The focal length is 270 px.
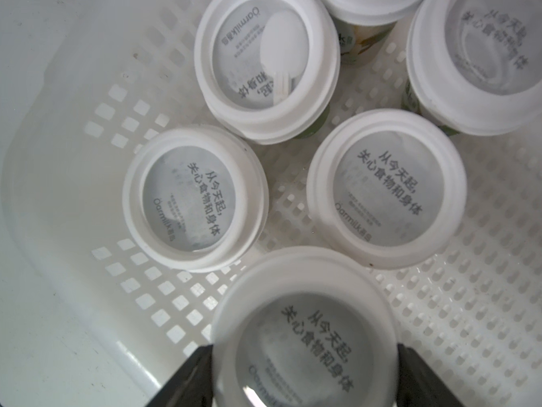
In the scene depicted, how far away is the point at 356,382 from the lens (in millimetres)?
83

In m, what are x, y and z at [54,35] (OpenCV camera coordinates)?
(-0.186, -0.136, 0.259)

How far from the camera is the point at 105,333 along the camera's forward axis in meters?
0.121

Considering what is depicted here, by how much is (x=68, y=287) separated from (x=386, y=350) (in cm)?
13.0

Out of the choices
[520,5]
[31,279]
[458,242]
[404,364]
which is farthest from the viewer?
[31,279]

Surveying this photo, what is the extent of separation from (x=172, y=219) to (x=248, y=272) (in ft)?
0.231

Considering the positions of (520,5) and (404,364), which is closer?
(404,364)

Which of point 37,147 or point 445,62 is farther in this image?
point 37,147

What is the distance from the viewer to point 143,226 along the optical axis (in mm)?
140

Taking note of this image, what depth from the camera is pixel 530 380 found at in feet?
0.549

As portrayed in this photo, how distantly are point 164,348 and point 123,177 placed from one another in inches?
3.34

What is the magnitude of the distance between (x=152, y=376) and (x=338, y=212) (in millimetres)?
102

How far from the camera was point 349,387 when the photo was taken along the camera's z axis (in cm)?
8.4

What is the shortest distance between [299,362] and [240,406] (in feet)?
0.073

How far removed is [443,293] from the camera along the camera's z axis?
7.11 inches

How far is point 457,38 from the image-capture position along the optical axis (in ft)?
0.368

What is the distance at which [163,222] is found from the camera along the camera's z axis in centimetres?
14.6

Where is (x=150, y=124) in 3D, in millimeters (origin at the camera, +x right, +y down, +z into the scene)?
(-64, -40, 156)

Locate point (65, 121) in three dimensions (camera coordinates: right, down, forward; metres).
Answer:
(-0.092, -0.034, 0.133)

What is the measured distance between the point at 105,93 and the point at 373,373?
157 millimetres

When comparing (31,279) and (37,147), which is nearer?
(37,147)

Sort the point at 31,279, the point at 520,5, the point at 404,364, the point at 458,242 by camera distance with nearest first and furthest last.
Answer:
the point at 404,364 → the point at 520,5 → the point at 458,242 → the point at 31,279

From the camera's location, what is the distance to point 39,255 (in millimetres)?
128
